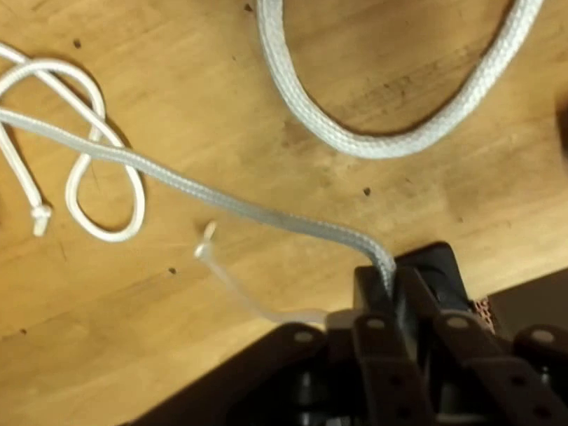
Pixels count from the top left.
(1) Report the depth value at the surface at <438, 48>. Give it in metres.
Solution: Estimated at 0.298 metres.
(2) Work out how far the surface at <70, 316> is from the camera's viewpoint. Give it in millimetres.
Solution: It's about 403 millimetres away.
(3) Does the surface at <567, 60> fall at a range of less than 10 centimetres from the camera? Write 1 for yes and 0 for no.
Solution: 0
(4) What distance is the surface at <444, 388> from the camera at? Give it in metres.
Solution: I'd estimate 0.123 metres.
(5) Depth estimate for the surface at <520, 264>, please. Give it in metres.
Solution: The surface at <520, 264> sits about 0.413 metres away.
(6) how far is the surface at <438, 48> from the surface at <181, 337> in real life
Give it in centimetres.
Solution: I get 29.7 centimetres.
